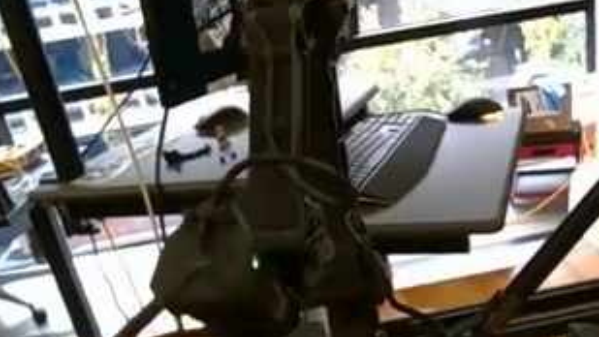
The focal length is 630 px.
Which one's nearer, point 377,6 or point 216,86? Point 216,86 is closer.
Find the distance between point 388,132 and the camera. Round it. Approximately 4 feet.
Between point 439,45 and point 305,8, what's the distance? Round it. I get 10 feet.
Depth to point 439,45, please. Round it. Approximately 11 feet.
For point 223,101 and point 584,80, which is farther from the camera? The farther one is point 584,80.
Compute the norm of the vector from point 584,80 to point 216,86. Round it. My estimate is 9 feet.
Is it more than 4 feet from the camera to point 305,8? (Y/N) N.
